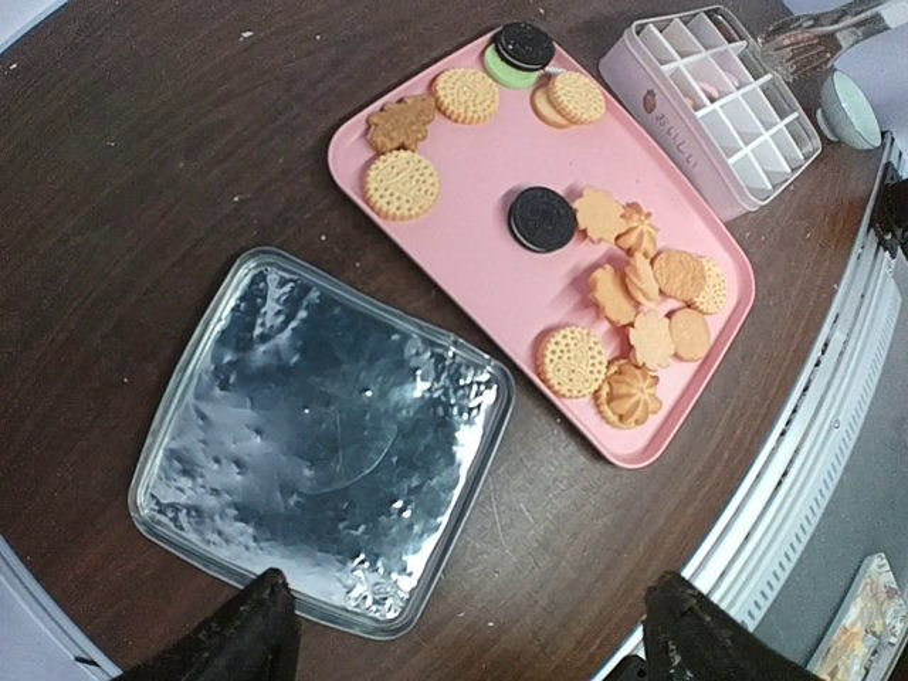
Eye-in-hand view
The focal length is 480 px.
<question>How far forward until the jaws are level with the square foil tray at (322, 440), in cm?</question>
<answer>15.5 centimetres.</answer>
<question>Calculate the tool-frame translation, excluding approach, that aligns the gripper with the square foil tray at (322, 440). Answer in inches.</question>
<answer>It's 3.3 inches left and 2.6 inches down in the gripper's frame.</answer>
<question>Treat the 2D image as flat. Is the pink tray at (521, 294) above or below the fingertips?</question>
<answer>In the 2D image, the pink tray at (521, 294) is above the fingertips.</answer>
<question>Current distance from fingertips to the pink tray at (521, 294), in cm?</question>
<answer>Close to 23.3 centimetres.</answer>
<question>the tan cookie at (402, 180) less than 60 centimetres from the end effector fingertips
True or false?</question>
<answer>true</answer>
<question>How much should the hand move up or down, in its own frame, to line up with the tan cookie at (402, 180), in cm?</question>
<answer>The up/down offset of the tan cookie at (402, 180) from the tool axis, in the gripper's own frame, is 6.9 centimetres up.</answer>
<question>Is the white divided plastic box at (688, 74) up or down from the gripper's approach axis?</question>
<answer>Move the gripper up.</answer>
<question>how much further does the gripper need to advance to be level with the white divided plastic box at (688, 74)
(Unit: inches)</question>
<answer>About 12.8 inches.</answer>
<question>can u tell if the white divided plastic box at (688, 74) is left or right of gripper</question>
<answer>Right!</answer>
